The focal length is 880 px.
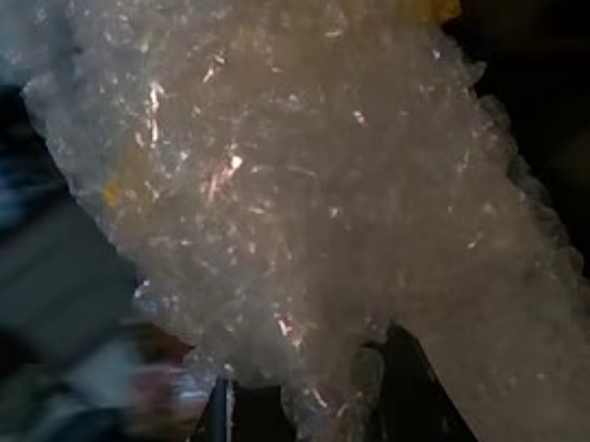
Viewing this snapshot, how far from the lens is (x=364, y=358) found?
0.090 m

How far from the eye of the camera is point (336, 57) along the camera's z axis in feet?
0.349

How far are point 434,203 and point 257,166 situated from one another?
0.075ft

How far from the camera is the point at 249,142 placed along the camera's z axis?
0.099m

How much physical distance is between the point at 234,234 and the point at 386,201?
0.062 ft

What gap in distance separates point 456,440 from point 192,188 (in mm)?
40

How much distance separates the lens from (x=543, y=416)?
11.6 cm

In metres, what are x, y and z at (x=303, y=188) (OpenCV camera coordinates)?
(0.001, -0.004, 0.098)

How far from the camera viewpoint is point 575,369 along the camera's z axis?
0.391ft

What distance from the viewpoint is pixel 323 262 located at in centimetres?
9.5

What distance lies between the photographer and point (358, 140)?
104 millimetres

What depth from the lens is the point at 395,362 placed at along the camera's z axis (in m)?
0.090

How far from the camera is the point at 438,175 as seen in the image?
108mm

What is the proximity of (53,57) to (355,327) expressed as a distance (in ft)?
0.176

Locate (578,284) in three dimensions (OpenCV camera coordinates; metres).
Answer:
(0.039, 0.009, 0.125)

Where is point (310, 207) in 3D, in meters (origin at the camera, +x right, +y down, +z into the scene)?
(0.002, -0.001, 0.097)
